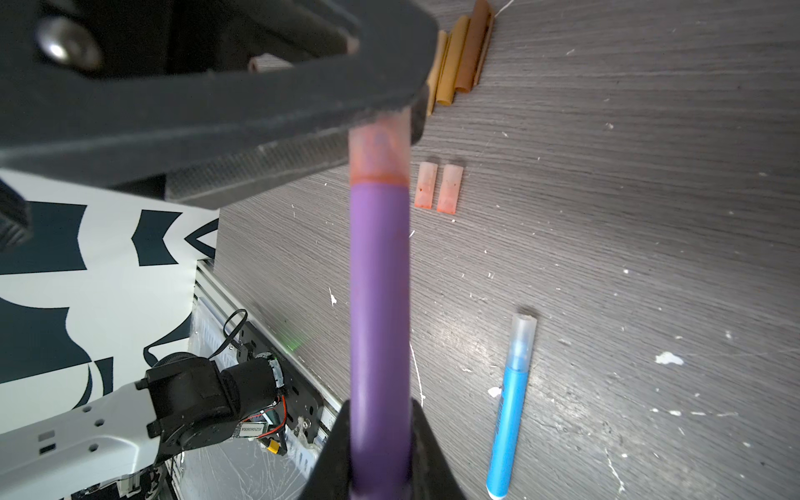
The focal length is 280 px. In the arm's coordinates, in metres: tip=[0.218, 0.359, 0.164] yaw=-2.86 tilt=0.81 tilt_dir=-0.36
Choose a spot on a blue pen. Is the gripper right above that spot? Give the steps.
Blue pen: at (523, 323)
Spot straight below the gripper: (513, 325)
Offset right in the image ~ 0.007 m
Offset up in the image ~ 0.002 m
Image right, in the arm's axes = (cos(yaw), sin(yaw)) = (cos(-2.86), sin(-2.86)) = (-0.961, -0.278)
Image up, in the arm's axes = (-sin(yaw), cos(yaw)) = (0.278, -0.961)
Move = offset right * image right + offset up * image up = 0.007 * (-0.961, -0.278) + 0.002 * (0.278, -0.961) = (-0.006, -0.004) m
New position = tip + move = (0.218, 0.359) + (-0.006, -0.004) = (0.212, 0.355) m
Distance to move = sqrt((-0.006)**2 + (-0.004)**2) = 0.007 m
Lined up (within 0.02 m)? 0.007 < 0.02, so yes
